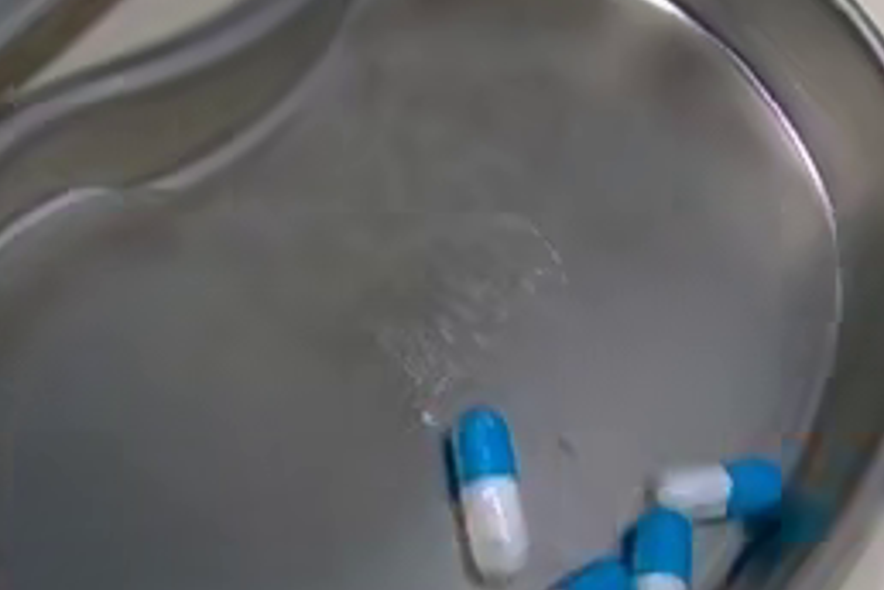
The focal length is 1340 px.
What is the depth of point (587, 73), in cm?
22.5
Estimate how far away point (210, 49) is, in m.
0.18
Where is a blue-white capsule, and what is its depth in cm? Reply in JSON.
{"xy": [484, 461], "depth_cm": 18.5}
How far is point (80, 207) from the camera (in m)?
0.19
